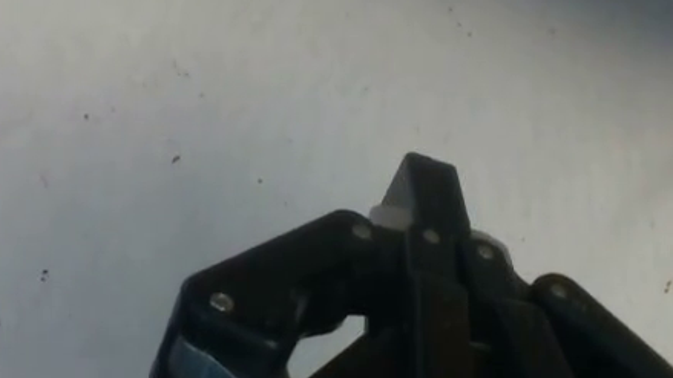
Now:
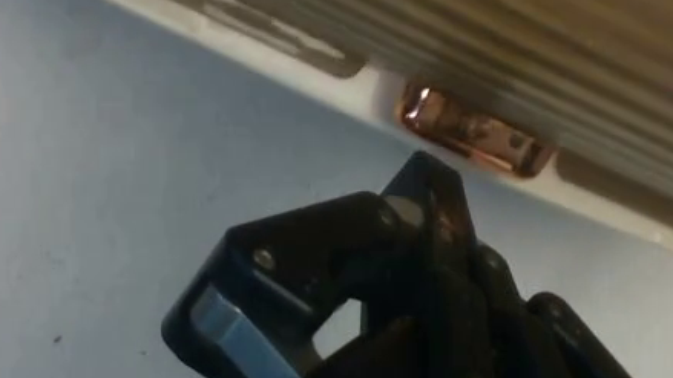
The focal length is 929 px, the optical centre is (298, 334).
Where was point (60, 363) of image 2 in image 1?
[176, 184]
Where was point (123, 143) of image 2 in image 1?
out of view
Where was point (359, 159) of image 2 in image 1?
out of view
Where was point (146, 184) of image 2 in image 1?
out of view
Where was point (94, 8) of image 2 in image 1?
out of view
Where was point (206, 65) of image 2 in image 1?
out of view
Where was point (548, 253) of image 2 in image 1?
out of view
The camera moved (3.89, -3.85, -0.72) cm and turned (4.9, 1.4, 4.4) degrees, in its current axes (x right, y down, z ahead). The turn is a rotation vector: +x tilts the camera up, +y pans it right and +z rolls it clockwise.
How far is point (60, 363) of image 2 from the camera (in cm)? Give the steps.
Match in image 1: (176, 184)
Lens distortion: small
Without the rotation = (176, 184) rotated by (-4.9, -1.4, -4.4) degrees = (146, 275)
Disparity in y = 275 - 363 = -88 px
Pixels from centre = 275 - 334 = -59 px
Depth = (focal length · move down - pixels from centre · move ahead) / disparity = (929 · (-3.85) - (-59) · (-0.72)) / (-88) = (-3576.65 - 42.48) / (-88) = -3619.13 / (-88) = 41.1 cm
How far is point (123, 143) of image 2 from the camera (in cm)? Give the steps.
Match in image 1: out of view, so can't triangulate
Depth by eye ≈ 38.0 cm
